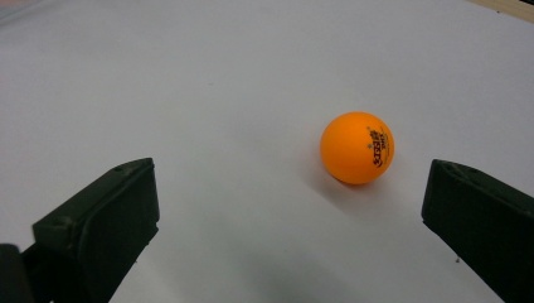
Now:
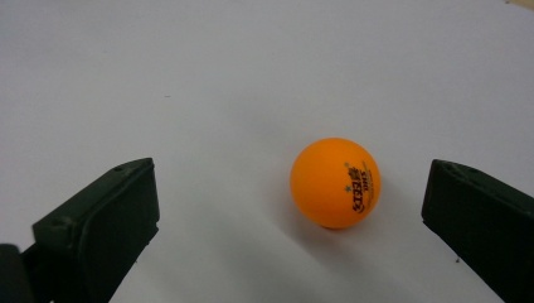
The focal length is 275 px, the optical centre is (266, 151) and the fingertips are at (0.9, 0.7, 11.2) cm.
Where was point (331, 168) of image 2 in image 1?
[355, 132]
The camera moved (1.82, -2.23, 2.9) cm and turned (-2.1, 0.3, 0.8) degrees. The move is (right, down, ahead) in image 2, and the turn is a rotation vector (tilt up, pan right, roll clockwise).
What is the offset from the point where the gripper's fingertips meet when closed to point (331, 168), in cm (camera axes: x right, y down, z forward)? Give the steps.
Match in image 1: (355, 132)
Lens distortion: small
Corrected for the turn = (355, 132) rotated by (2.1, -0.3, -0.8) degrees = (353, 121)
Parallax in y = 121 - 168 = -47 px
Pixels from centre = 121 - 151 = -30 px
Depth = (focal length * move down - pixels from centre * move ahead) / parallax = (275 * (-2.23) - (-30) * 2.9) / (-47) = (-613.25 - (-87)) / (-47) = -526.25 / (-47) = 11.2 cm
Right of the camera = (x - centre x) * depth / focal length = (331 - 266) * 11.2 / 275 = 2.6 cm
Down from the camera = (y - centre y) * depth / focal length = (168 - 151) * 11.2 / 275 = 0.7 cm
From the fingertips = (right, down, depth) - fingertips = (2.6, 0.7, 11.2) - (0.9, 0.7, 11.2) = (1.7, 0.0, 0.0) cm
Is that point where the fingertips would close? yes
